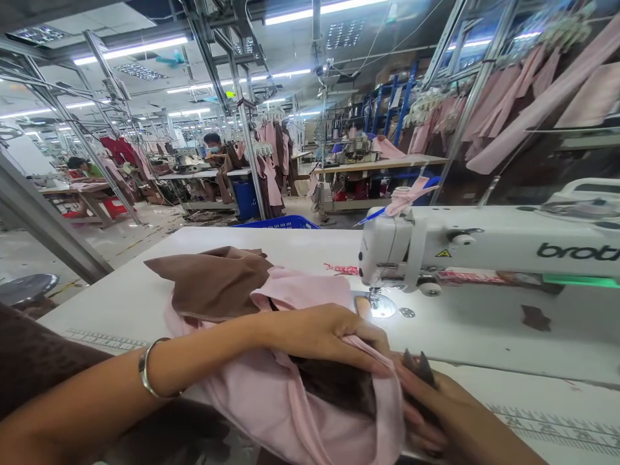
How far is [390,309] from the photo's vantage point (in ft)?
1.200

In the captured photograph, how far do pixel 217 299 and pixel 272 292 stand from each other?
9.2 cm

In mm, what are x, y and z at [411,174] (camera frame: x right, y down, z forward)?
(865, -676, 1989)

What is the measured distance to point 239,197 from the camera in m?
2.165

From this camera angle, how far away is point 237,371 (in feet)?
0.720

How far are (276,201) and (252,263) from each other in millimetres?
1975

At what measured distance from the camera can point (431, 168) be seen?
6.503 feet

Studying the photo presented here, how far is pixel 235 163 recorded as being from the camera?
2022mm

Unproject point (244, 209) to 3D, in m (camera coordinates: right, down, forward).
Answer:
(-0.781, -0.355, 2.309)

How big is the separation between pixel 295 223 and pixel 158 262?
1.448 m

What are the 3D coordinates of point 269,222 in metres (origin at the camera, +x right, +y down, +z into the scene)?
(-0.360, -0.115, 1.746)

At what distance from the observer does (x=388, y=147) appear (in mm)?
1956

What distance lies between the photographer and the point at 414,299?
1.274 feet

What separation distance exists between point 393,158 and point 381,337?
2162mm

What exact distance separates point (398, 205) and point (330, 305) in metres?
0.162

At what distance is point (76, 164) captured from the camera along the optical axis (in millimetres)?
2030

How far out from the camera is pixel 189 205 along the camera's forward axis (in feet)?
7.741
